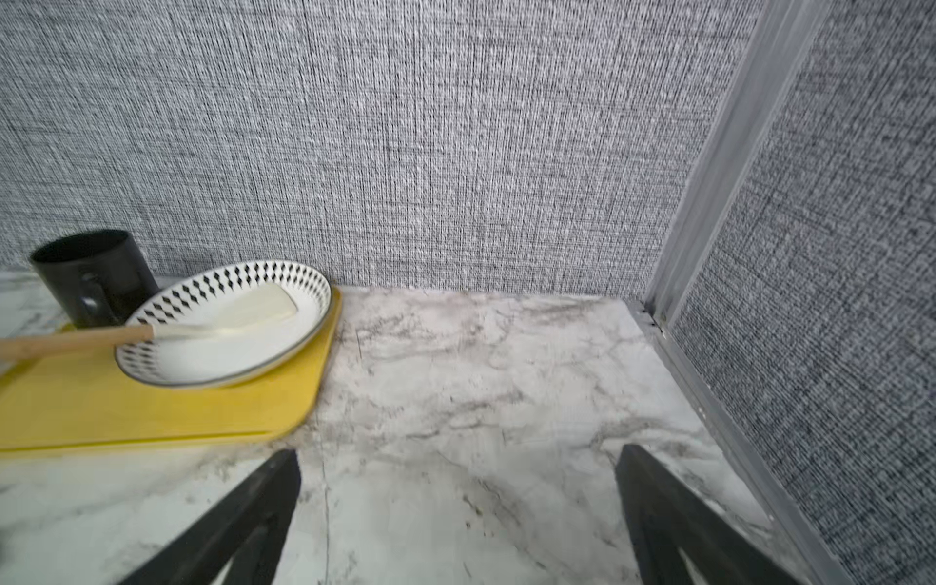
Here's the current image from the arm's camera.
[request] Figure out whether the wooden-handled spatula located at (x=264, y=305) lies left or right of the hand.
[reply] left
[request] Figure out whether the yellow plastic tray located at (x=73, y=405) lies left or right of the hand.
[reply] left
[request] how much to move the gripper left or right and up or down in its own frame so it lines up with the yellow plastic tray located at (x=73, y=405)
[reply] 36.6cm to the left; 14.9cm down
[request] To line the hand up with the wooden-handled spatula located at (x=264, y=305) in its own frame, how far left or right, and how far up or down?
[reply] 24.5cm to the left; 12.1cm down
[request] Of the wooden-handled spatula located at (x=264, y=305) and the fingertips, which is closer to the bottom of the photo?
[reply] the fingertips
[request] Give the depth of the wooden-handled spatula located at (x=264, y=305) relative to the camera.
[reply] 41.6cm
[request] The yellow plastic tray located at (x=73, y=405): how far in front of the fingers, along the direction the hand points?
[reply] 16.4cm
